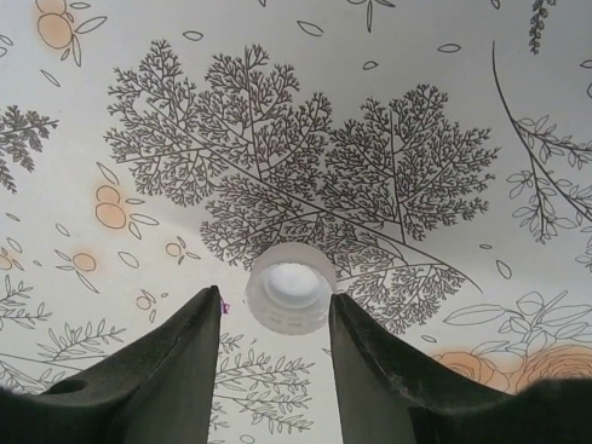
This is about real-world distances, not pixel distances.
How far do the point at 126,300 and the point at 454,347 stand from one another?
125 mm

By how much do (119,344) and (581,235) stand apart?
0.570 ft

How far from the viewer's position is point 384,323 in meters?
0.175

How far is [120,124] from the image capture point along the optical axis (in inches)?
5.84

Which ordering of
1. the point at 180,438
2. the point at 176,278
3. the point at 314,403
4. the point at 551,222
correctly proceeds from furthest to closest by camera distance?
the point at 314,403
the point at 176,278
the point at 551,222
the point at 180,438

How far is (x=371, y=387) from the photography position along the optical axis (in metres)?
0.080

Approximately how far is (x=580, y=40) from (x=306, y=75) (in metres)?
0.073

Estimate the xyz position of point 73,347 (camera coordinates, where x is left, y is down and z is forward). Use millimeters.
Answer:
(93, 53, 193)

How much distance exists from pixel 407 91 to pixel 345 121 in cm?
1.9

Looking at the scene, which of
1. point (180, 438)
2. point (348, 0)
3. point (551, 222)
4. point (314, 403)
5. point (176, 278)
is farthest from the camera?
point (314, 403)

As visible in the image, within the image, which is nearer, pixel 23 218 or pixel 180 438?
pixel 180 438

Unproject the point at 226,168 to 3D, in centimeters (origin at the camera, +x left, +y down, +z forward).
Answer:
(2.2, -1.7, 15.3)

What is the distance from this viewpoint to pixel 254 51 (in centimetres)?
13.6

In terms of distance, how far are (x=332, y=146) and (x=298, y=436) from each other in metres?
0.132

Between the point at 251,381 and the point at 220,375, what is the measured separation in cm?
1.3

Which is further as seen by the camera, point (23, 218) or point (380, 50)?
point (23, 218)

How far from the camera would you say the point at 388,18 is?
0.130 m

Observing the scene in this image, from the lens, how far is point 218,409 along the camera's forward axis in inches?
7.98

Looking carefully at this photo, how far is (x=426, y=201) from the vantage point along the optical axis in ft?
0.500

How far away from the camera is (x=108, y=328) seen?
0.613 ft

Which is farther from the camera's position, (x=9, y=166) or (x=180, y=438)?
(x=9, y=166)

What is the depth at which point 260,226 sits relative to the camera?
16.1cm

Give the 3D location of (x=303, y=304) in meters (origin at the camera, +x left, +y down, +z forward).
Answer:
(-0.002, 0.028, 0.164)
